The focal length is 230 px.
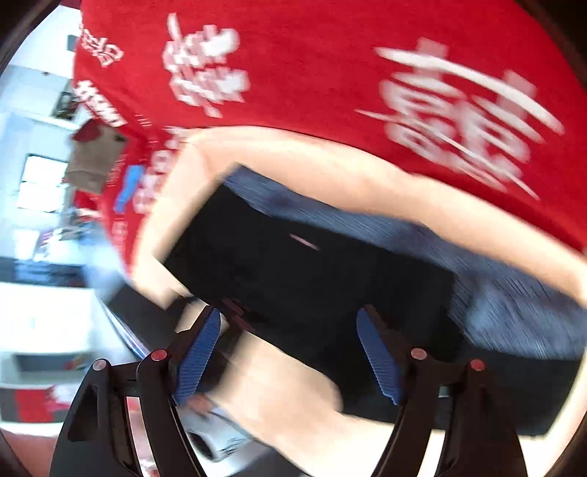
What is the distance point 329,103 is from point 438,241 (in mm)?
197

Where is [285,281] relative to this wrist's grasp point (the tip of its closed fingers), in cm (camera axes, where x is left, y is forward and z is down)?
(0.5, 14.8, 0.5)

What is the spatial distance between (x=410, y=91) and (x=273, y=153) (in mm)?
245

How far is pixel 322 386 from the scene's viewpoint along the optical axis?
0.808 ft

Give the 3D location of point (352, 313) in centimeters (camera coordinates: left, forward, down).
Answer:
(-7.2, 24.0, 7.4)

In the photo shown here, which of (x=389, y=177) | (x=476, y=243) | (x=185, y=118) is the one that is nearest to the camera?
(x=476, y=243)

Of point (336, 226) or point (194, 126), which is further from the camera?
point (194, 126)

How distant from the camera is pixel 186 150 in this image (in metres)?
0.48

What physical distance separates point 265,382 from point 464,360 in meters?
0.27

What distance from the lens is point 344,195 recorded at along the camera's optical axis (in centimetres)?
28.4

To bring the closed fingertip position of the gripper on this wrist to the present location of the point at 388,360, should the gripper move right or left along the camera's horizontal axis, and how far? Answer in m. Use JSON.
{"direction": "right", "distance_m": 0.039}

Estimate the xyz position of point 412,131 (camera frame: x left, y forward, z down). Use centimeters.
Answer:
(-12.9, 18.7, -12.2)

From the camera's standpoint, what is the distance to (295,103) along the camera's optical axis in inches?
9.53

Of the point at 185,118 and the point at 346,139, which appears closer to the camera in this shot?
the point at 346,139

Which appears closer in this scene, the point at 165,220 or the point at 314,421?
the point at 314,421

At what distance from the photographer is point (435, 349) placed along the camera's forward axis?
18.0cm

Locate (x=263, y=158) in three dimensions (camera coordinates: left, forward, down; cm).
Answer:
(4.3, 35.4, -15.0)

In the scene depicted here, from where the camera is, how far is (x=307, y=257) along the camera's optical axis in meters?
0.28

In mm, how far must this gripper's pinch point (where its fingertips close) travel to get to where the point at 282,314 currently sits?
150

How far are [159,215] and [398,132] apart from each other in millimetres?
522

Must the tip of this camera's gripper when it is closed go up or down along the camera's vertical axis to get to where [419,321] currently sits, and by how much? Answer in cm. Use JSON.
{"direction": "down", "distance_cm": 4.0}

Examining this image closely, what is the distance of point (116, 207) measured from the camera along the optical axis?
2.342 feet

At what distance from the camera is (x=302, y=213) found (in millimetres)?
280

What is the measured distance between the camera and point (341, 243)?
0.859 feet

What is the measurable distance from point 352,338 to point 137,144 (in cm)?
101.6

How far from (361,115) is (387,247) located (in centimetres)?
15.2

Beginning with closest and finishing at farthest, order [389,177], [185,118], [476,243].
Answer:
[476,243], [389,177], [185,118]
